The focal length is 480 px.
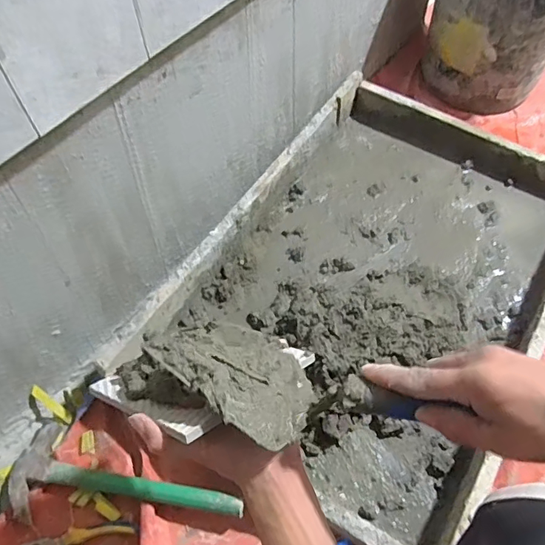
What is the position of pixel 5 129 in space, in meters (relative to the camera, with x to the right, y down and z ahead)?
(-0.238, -0.127, 0.458)

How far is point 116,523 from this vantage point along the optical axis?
24.69 inches

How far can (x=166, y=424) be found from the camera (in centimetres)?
35.9

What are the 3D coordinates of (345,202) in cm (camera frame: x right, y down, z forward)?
(14.1, -13.0, 91.7)

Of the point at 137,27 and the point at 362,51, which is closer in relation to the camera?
the point at 137,27

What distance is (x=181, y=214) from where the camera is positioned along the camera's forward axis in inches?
30.95

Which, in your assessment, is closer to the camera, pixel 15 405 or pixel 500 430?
pixel 500 430

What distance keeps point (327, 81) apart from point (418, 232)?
349mm

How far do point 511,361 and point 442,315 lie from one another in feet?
1.477

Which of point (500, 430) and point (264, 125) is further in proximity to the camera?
point (264, 125)

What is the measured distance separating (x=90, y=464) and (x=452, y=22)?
3.423 ft

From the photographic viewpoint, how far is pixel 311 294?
0.754 meters

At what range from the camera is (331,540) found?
347 mm

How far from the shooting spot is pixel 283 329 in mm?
744

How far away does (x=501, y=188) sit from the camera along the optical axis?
0.927 meters

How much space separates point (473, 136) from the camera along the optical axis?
938 millimetres

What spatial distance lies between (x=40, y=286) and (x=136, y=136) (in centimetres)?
22.1

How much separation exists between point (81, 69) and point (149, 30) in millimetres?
92

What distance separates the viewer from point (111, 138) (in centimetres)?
59.2

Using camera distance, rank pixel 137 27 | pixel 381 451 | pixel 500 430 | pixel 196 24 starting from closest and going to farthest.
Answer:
pixel 500 430 < pixel 137 27 < pixel 196 24 < pixel 381 451

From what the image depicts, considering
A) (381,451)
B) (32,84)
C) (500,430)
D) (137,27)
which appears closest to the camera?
(500,430)

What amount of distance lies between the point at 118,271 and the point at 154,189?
0.132 metres

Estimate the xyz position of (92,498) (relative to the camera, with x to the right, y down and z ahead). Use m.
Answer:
(-0.247, 0.312, 0.648)
